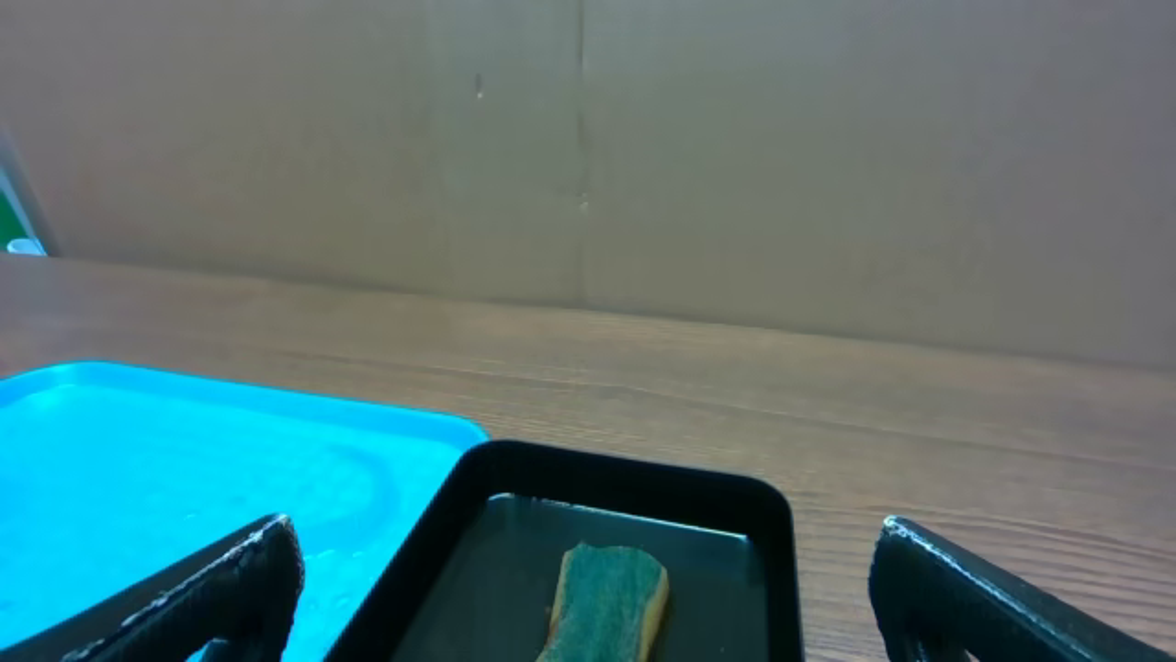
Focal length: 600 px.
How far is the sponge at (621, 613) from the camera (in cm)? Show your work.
Actual span: about 4.9 cm
Edge pixels: (555, 597), (658, 622)
Span in pixels = sqrt((658 - 555)^2 + (622 - 597)^2) = 106 px
Depth = focal length * actual span / span in pixels = 600 * 4.9 / 106 = 27.7 cm
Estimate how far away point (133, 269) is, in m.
0.757
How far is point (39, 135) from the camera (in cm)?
73.3
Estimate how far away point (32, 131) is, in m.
0.733
